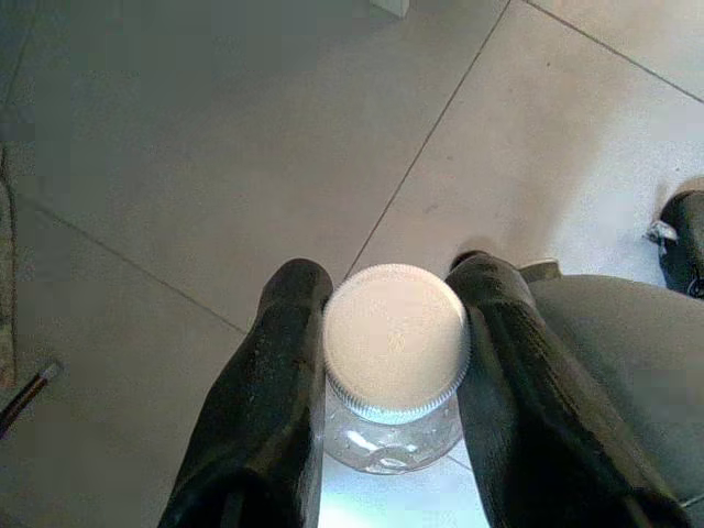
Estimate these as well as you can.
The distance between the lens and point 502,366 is 6.7 cm.
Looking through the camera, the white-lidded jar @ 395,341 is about 8.2 cm away.
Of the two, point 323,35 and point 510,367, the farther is point 323,35.
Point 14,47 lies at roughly 64.5 cm from the camera.
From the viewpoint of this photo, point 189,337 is 69.6 cm away.
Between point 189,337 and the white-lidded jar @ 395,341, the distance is 67.8 cm.
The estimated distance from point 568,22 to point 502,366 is 60.1 cm.
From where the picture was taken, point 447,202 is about 58.9 cm away.
